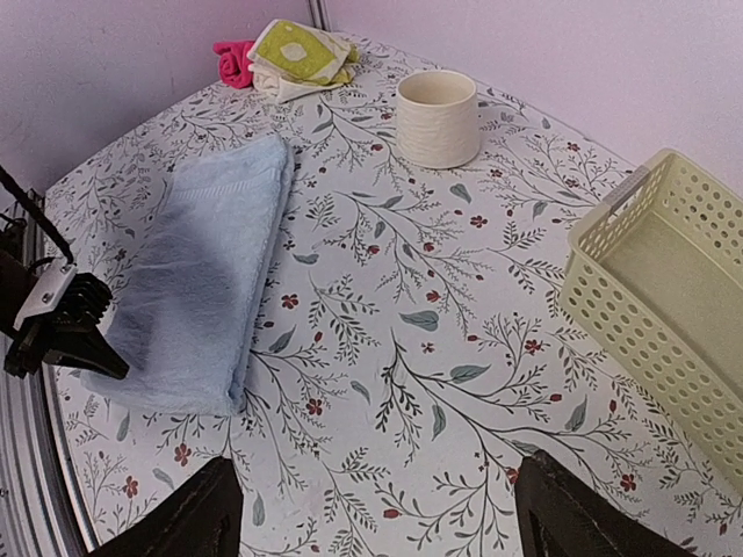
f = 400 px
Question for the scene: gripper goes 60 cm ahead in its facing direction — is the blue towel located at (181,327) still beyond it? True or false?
False.

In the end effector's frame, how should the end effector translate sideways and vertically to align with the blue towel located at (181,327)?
In the tool frame, pointing the fingers straight at the blue towel located at (181,327) calls for a shift of 18 cm left and 10 cm down.

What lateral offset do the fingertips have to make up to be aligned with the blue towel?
18 cm left to line up with the blue towel.

